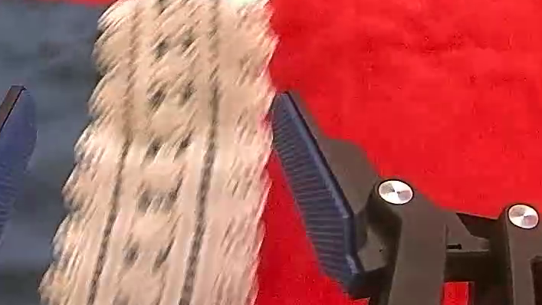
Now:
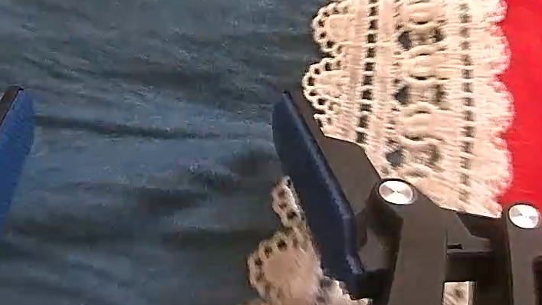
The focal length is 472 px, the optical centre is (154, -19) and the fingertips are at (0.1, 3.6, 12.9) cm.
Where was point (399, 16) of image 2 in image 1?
[145, 175]
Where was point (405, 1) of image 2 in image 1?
[154, 158]
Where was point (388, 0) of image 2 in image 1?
[137, 160]
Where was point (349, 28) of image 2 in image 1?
[101, 187]
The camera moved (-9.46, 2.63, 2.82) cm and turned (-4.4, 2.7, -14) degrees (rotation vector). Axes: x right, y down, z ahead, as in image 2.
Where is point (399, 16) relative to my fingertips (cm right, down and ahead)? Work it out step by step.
In image 1: (145, 175)
Lens distortion: too large to triangulate
Estimated depth ≈ 13.5 cm
Right of the camera ≈ 7.8 cm
Down from the camera ≈ 1.1 cm
Offset = (right, down, depth) - fingertips = (7.8, 1.1, 13.5) - (0.1, 3.6, 12.9) = (7.7, -2.5, 0.6) cm
Between the fingers? no
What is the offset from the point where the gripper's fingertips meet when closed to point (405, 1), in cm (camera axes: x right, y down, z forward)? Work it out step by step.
In image 1: (154, 158)
Lens distortion: too large to triangulate
Estimated depth ≈ 13.7 cm
Right of the camera ≈ 8.1 cm
Down from the camera ≈ 0.6 cm
Offset = (right, down, depth) - fingertips = (8.1, 0.6, 13.7) - (0.1, 3.6, 12.9) = (8.0, -3.0, 0.8) cm
Between the fingers? no
